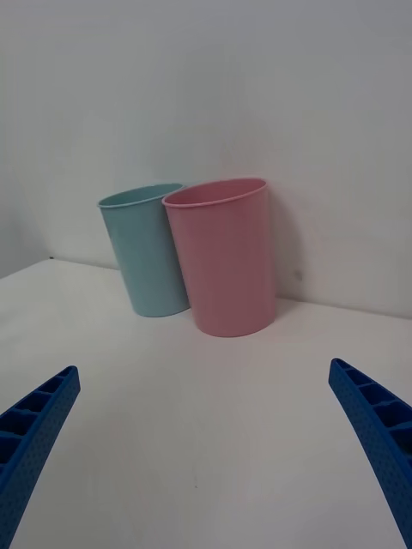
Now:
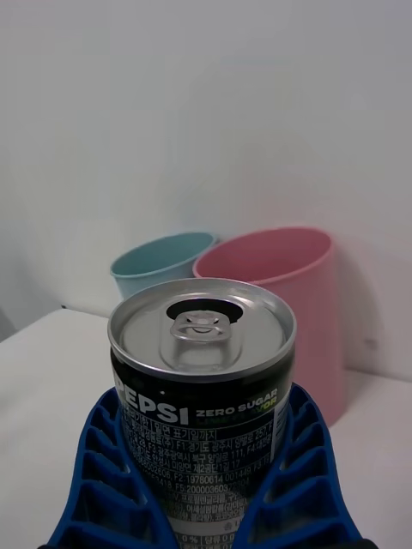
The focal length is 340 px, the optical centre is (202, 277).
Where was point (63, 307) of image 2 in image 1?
[51, 258]
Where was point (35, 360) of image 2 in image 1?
[25, 293]
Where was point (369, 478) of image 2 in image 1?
[277, 356]
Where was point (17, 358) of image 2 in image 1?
[8, 292]
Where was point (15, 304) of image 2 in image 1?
[4, 256]
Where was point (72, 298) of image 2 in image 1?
[60, 248]
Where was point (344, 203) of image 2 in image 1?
[280, 158]
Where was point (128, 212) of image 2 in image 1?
[115, 166]
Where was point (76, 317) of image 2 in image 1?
[63, 265]
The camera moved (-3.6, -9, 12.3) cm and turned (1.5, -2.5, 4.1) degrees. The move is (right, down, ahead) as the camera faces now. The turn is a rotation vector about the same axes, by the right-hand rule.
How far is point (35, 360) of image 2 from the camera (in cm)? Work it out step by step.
Match in image 1: (25, 293)
Lens distortion: small
With the camera's turn undone = (25, 293) rotated by (-1.5, 2.5, -4.1) degrees = (45, 313)
Shift in y = 313 - 360 = -47 px
Pixels from centre = 313 - 277 = 36 px
Depth = (focal length * move down - pixels from centre * move ahead) / shift = (340 * (-9) - 36 * 12.3) / (-47) = (-3060 - 442.8) / (-47) = -3502.8 / (-47) = 74.5 cm
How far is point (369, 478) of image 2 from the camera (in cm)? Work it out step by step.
Match in image 1: (277, 356)
Lens distortion: too large to triangulate
Depth: about 33.7 cm
